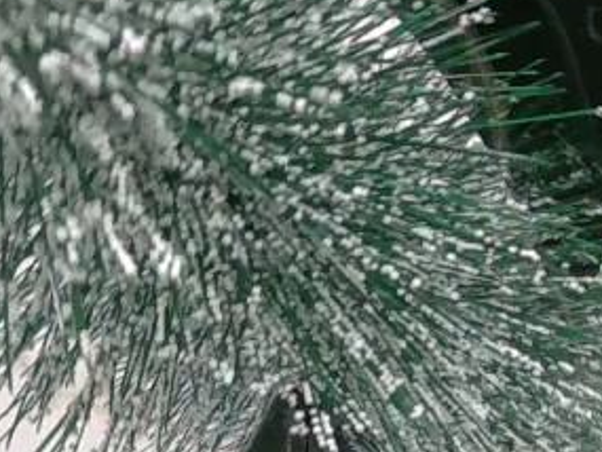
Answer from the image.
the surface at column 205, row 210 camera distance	129 mm
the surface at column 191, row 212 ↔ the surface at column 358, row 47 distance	39 mm
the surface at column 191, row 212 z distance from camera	129 mm
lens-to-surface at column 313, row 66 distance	132 mm
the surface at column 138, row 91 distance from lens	119 mm
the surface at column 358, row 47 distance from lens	138 mm
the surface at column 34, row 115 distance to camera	117 mm
